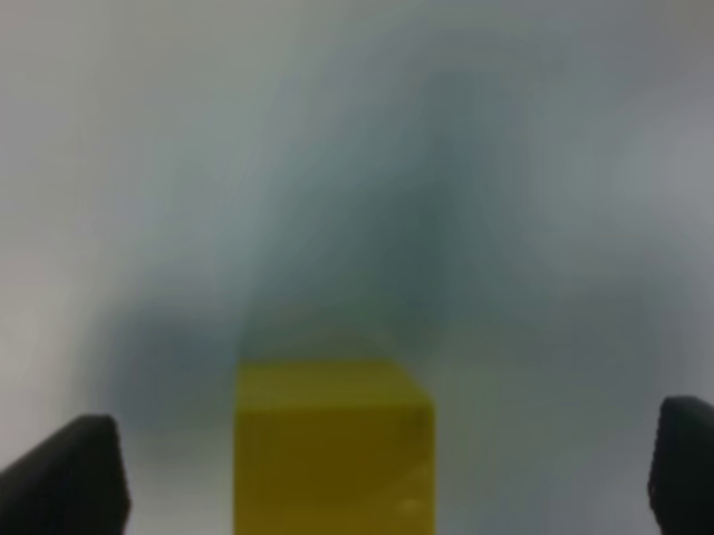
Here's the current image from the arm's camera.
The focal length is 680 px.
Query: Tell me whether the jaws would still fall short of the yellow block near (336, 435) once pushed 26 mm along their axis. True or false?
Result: false
